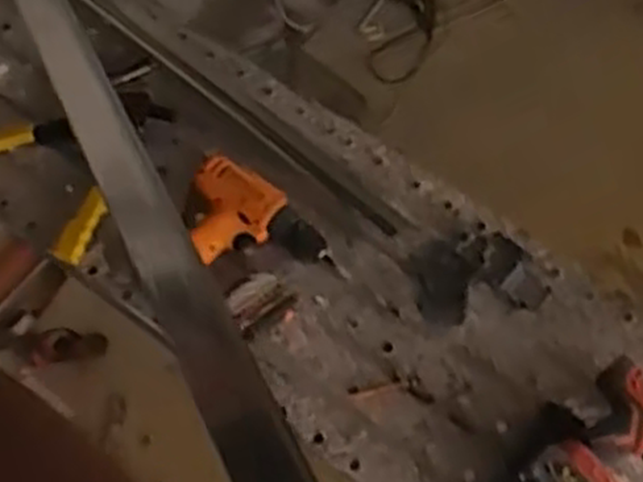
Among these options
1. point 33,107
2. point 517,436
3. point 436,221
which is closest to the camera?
point 517,436

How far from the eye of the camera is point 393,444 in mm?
1032

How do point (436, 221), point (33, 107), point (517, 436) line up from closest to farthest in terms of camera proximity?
point (517, 436) → point (436, 221) → point (33, 107)

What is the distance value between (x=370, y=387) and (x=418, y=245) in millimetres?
198

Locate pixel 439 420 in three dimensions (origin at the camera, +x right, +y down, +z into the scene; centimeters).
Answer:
(13.6, 20.7, 105.1)

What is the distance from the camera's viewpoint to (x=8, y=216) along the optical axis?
3.898ft

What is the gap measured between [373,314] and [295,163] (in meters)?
0.24

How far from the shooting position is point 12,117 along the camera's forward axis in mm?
1264

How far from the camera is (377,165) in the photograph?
1195 mm

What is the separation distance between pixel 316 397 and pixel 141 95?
475 mm

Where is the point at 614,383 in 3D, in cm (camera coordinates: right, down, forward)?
(33.2, 16.2, 103.0)

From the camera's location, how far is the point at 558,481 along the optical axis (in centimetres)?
90.4

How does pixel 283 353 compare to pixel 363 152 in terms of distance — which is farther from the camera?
pixel 363 152

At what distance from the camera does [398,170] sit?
1199 millimetres

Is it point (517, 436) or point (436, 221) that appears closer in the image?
point (517, 436)

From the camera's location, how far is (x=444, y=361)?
108.2 cm

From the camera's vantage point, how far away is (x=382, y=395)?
1.05 metres

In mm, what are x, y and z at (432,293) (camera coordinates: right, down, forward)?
(136, 64, 1115)

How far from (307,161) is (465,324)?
304 mm

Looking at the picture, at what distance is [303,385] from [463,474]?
0.21 metres

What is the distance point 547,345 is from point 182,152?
53.9 centimetres

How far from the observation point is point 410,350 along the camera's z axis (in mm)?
1087
